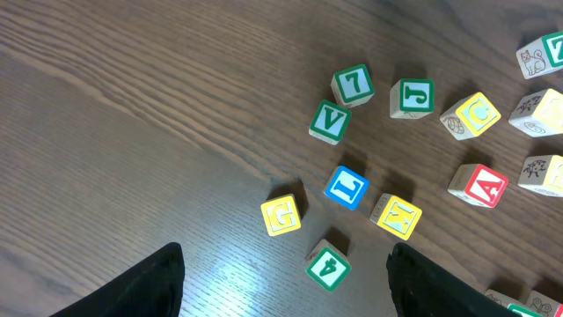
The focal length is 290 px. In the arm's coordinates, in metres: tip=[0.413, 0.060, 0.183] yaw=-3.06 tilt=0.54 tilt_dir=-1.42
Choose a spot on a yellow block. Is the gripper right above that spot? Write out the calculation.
Yellow block: pixel (280, 212)
Where the gripper would land: (288, 211)
Error right in the image ~ -0.008 m
Error up in the image ~ 0.000 m
Image right, in the arm's axes = (cos(yaw), sin(yaw)) = (cos(-3.06), sin(-3.06)) = (-0.997, -0.082)
Image up, in the arm's axes = (-sin(yaw), cos(yaw)) = (0.082, -0.997)
Move = error right * image right + error up * image up = -0.008 * (-0.997, -0.082) + 0.000 * (0.082, -0.997) = (0.008, 0.001) m
Target = tip + move = (0.413, 0.060) + (0.008, 0.001) = (0.421, 0.061) m
Length of the move = sqrt(0.008**2 + 0.001**2) = 0.008 m
Lined up (within 0.02 m)? 0.008 < 0.02, so yes
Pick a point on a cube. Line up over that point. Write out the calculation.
Cube: pixel (350, 84)
Where the gripper would land: (288, 211)
Error right in the image ~ 0.055 m
Error up in the image ~ 0.115 m
Image right, in the arm's axes = (cos(yaw), sin(yaw)) = (cos(-3.06), sin(-3.06)) = (-0.997, -0.082)
Image up, in the arm's axes = (-sin(yaw), cos(yaw)) = (0.082, -0.997)
Move = error right * image right + error up * image up = 0.055 * (-0.997, -0.082) + 0.115 * (0.082, -0.997) = (-0.045, -0.119) m
Target = tip + move = (0.413, 0.060) + (-0.045, -0.119) = (0.368, -0.059) m
Length of the move = sqrt((-0.045)**2 + (-0.119)**2) = 0.127 m
Already lined up (within 0.02 m)? 0.127 >= 0.02, so no
